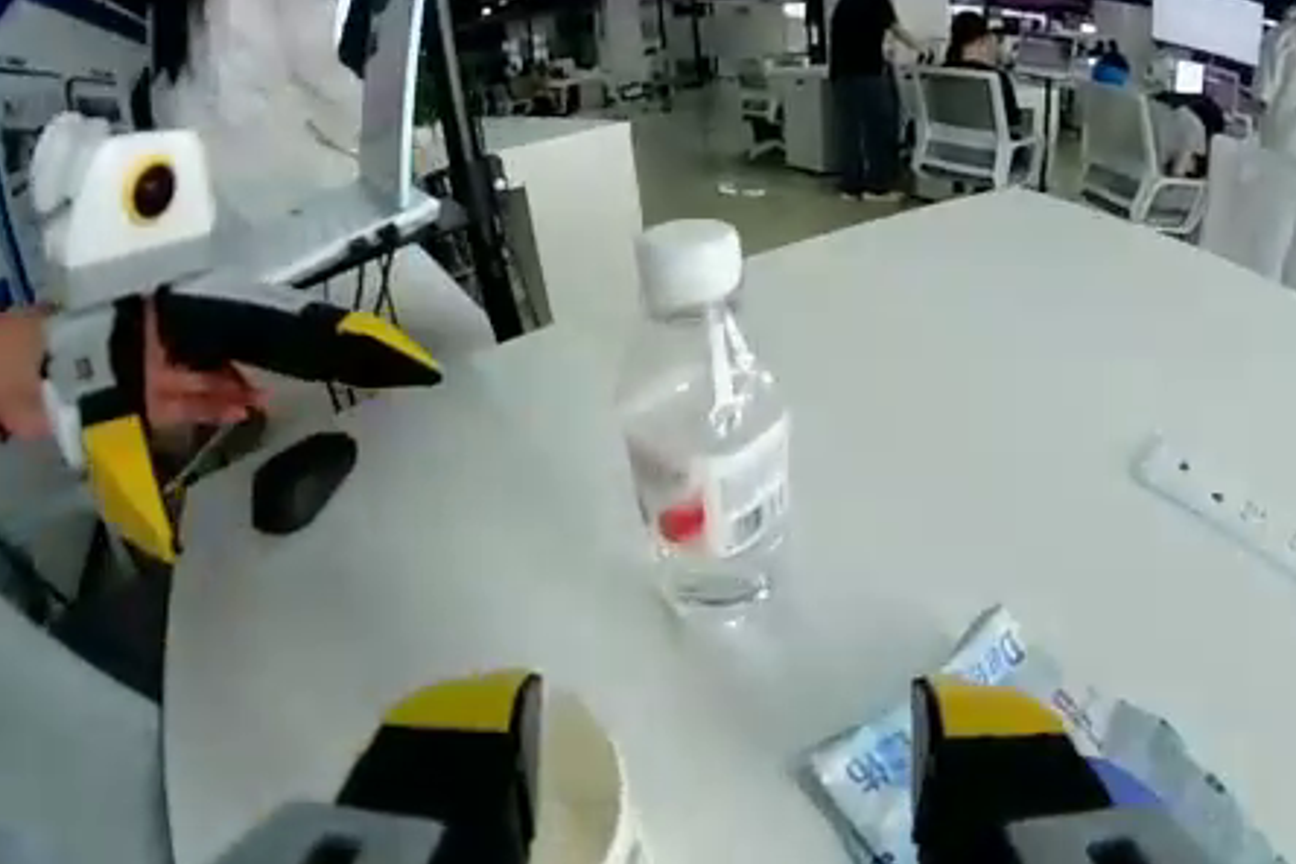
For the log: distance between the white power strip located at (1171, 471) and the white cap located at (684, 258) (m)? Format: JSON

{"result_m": 0.35}

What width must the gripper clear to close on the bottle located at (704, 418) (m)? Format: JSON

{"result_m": 0.06}

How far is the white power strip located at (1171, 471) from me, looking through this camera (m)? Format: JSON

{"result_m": 0.32}

